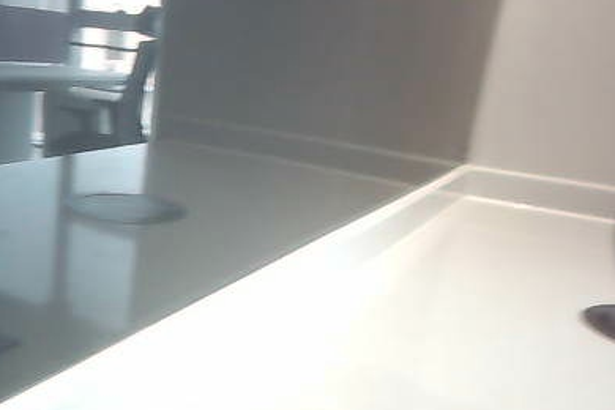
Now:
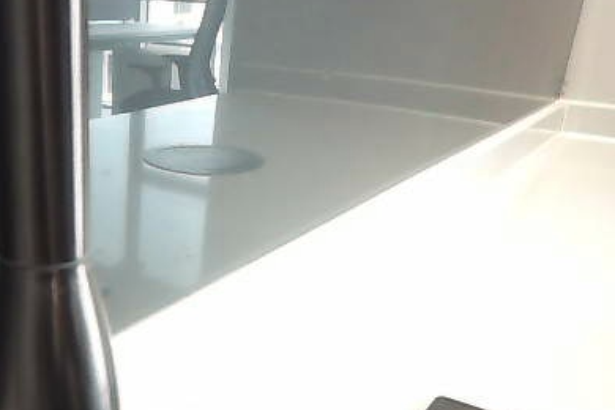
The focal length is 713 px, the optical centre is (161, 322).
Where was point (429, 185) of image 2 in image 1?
[342, 243]
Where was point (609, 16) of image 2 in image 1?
[512, 88]
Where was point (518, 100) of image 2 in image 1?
[426, 163]
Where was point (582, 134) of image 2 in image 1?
[487, 197]
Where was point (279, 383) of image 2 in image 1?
out of view
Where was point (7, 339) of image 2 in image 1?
out of view
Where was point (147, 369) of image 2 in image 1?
out of view
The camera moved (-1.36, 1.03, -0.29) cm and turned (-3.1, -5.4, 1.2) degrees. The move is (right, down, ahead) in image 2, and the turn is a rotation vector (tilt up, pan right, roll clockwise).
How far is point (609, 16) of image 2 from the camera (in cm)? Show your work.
Same point in image 1: (512, 88)
Lens distortion: small
Corrected for the turn = (512, 88) rotated by (3.1, 5.4, -1.2) degrees = (602, 22)
Parallax in x = 602 - 609 = -7 px, too small to triangulate
Estimated depth ≈ 103.3 cm
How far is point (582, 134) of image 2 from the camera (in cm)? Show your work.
Same point in image 1: (487, 197)
Lens distortion: small
Corrected for the turn = (487, 197) rotated by (3.1, 5.4, -1.2) degrees = (573, 141)
Parallax in x = 573 - 582 = -9 px, too small to triangulate
Estimated depth ≈ 111.0 cm
